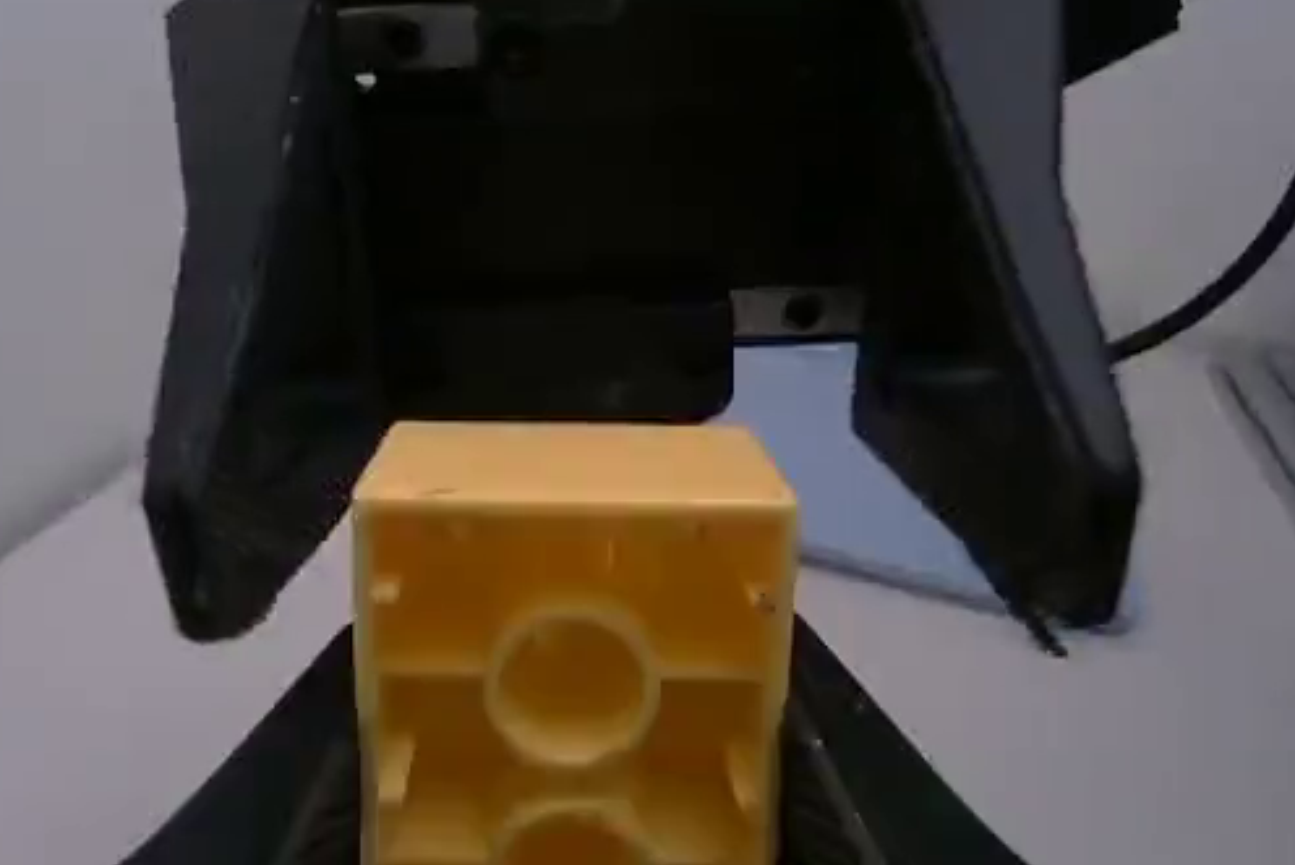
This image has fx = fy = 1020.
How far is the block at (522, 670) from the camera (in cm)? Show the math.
Actual size ~ 3.2 cm
Edges: (356, 670), (789, 670)
Size in the image = 789 - 356 = 433 px
Depth = focal length * actual size / size in the image = 1020 * 3.2 / 433 = 7.5 cm
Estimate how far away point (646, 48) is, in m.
0.14
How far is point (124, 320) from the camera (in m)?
0.60
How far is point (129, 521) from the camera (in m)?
0.55
